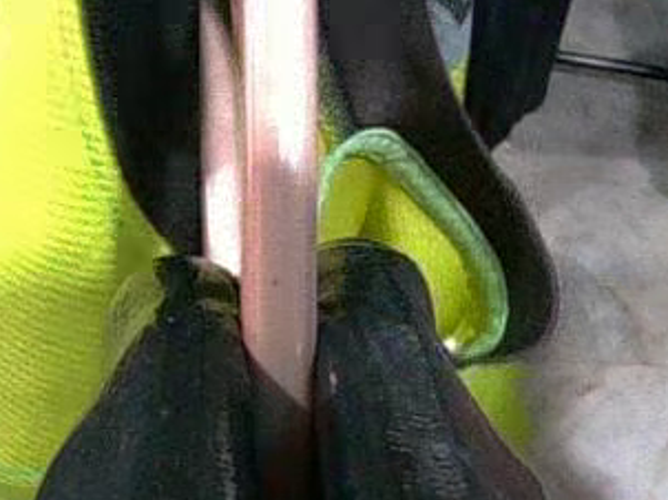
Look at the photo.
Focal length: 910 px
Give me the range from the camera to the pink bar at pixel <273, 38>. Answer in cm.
Roughly 7.4 centimeters
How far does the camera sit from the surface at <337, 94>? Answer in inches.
Roughly 4.5 inches
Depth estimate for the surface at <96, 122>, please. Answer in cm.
Roughly 10.3 centimeters
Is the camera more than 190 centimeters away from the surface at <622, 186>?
No
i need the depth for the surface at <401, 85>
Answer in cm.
Roughly 11.6 centimeters
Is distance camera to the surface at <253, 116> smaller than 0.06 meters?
No
